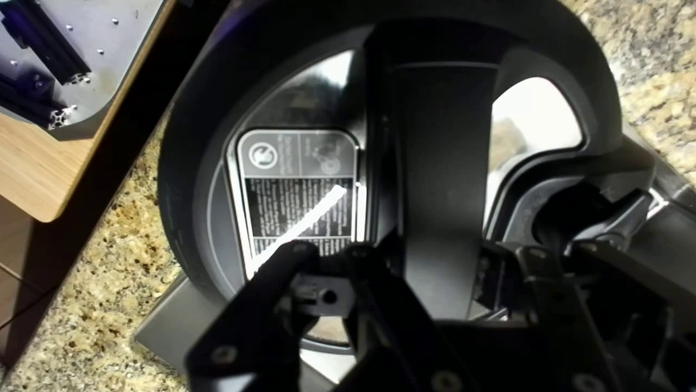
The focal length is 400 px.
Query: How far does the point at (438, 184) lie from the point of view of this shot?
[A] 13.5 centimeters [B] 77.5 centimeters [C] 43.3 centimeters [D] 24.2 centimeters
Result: [A]
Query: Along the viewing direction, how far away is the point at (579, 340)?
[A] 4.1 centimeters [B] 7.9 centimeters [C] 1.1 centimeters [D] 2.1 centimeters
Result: [B]
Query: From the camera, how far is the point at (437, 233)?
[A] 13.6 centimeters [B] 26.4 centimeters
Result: [A]
